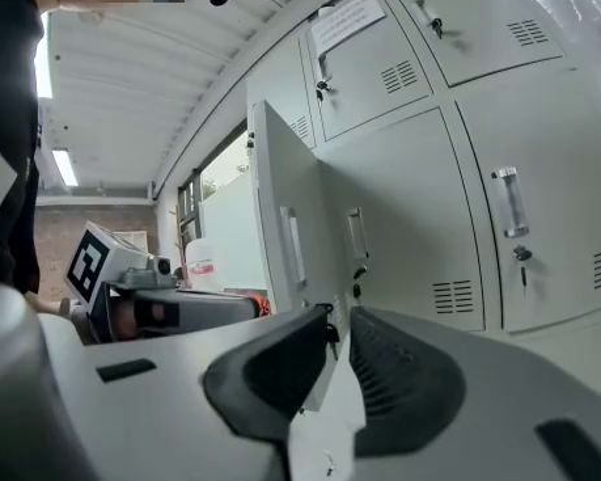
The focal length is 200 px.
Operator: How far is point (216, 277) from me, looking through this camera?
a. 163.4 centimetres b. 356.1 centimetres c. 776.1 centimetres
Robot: a
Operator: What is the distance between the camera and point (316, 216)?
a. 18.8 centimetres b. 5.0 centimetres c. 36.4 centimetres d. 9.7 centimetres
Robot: c
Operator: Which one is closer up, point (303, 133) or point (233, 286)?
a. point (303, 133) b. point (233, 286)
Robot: a
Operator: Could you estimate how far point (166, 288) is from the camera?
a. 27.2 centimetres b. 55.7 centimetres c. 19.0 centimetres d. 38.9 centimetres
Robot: c
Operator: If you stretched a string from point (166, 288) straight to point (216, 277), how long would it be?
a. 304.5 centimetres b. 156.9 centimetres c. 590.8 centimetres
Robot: b
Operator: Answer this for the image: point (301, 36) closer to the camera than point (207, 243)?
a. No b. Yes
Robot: b
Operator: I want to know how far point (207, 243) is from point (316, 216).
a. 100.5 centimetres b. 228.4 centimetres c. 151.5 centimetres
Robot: c
